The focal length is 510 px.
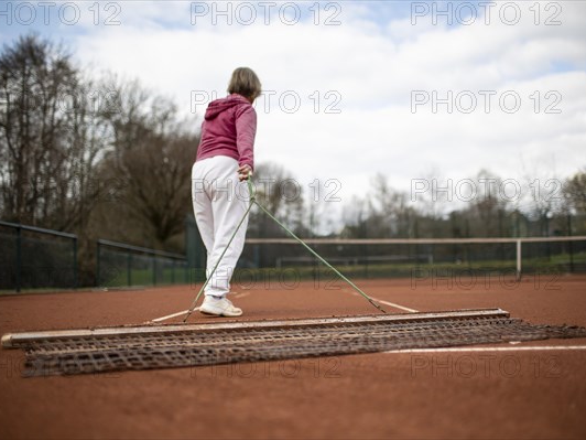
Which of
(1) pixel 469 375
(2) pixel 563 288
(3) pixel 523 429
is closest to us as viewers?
(3) pixel 523 429

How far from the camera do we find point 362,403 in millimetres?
1753

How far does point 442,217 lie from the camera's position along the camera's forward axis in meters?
24.9

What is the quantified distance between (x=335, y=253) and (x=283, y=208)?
1982 cm

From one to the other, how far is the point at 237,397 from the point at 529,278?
58.5 feet

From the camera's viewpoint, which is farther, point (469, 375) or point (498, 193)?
point (498, 193)

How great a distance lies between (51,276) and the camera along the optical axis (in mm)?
13405

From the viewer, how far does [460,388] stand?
194cm

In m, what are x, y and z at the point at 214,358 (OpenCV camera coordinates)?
(-0.38, 0.67, 2.48)

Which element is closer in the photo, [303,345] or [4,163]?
[303,345]

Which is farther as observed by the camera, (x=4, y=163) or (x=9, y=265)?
(x=4, y=163)

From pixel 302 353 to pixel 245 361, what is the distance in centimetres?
30

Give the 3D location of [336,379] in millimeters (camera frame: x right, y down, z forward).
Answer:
(178, 651, 2082)

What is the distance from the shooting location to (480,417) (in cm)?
160

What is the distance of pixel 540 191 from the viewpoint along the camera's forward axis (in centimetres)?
2459

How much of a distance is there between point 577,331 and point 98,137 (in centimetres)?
2455

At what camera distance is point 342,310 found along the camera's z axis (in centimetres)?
539

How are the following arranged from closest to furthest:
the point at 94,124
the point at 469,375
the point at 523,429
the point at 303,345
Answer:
the point at 523,429
the point at 469,375
the point at 303,345
the point at 94,124

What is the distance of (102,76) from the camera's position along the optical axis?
28084mm

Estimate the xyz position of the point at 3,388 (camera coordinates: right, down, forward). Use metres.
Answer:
(-1.15, 0.67, 2.05)

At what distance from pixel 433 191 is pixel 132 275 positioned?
19.8m

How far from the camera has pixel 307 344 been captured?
9.44 ft

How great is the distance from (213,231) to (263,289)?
769 centimetres
